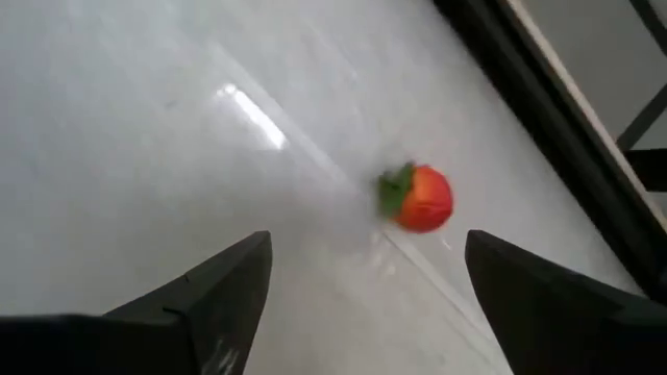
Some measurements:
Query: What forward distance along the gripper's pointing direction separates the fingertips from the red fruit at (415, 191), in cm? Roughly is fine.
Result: 6
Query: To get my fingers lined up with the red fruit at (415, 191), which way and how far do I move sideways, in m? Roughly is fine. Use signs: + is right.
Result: +0.03
